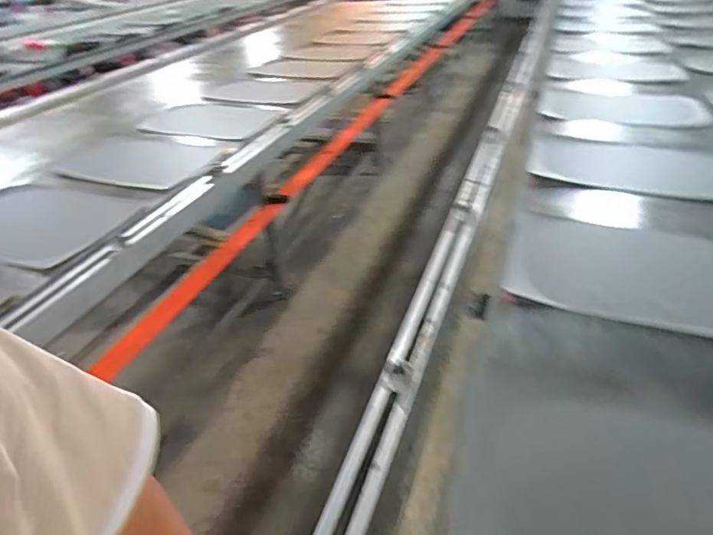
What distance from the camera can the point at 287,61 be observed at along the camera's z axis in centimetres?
255.3

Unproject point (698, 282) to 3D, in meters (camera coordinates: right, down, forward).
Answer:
(0.620, 0.027, 0.840)

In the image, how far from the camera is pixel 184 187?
50.45 inches

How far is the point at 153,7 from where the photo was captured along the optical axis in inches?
85.88

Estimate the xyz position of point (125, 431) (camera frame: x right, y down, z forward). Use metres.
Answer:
(-0.138, 0.097, 0.276)

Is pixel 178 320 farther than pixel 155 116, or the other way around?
pixel 178 320

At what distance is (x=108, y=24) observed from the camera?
7.362 feet

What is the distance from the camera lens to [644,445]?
620 millimetres

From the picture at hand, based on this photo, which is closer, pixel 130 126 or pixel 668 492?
pixel 668 492

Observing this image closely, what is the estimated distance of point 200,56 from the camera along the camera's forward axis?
7.741 feet

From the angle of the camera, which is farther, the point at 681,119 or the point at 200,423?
the point at 200,423

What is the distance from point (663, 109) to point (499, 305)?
3.783 ft

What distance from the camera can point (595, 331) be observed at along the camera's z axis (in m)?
0.78

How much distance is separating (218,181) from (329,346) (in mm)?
962

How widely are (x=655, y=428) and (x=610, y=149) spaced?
1.00 m

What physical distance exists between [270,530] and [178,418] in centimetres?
56.4

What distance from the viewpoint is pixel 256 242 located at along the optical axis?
2529 millimetres

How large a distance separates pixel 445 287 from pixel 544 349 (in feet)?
0.68

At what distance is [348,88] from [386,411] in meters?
1.92

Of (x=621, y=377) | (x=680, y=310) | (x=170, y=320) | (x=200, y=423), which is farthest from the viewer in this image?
(x=170, y=320)

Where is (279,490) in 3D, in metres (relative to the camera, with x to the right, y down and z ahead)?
(-0.248, 0.711, 1.482)

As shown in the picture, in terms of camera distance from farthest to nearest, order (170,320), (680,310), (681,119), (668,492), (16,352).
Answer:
1. (170,320)
2. (681,119)
3. (680,310)
4. (668,492)
5. (16,352)

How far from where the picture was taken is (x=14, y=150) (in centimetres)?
155.0
